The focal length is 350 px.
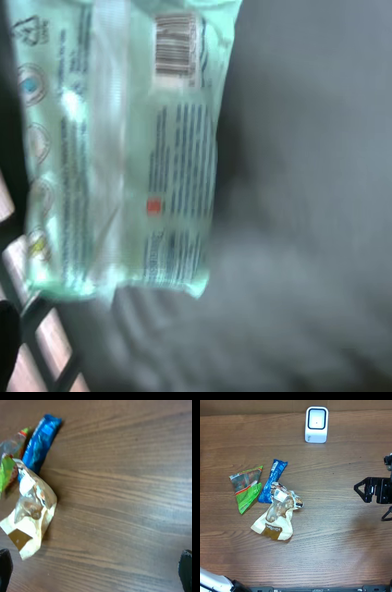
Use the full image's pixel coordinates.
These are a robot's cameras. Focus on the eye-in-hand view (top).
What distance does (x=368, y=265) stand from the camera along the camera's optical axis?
6.97 inches

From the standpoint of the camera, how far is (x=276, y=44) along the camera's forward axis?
0.152 meters

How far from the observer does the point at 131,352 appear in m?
0.188

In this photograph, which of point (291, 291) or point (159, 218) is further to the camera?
point (291, 291)

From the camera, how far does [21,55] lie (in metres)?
0.126

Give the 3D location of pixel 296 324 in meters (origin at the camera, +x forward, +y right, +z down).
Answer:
(0.185, 0.053, 0.068)

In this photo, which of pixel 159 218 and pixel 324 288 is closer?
pixel 159 218

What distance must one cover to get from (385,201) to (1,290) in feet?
0.597

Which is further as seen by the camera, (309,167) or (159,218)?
(309,167)

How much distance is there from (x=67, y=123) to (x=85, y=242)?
45 mm

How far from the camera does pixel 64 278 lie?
0.136m

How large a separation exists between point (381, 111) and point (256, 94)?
0.058m

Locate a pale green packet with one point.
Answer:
(124, 153)

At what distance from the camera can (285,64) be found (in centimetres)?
15.4

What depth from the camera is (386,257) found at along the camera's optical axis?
0.578 ft

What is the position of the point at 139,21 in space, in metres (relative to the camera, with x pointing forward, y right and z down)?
(0.129, -0.021, -0.064)

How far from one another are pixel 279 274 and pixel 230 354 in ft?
0.171

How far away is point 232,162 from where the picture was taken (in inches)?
6.38
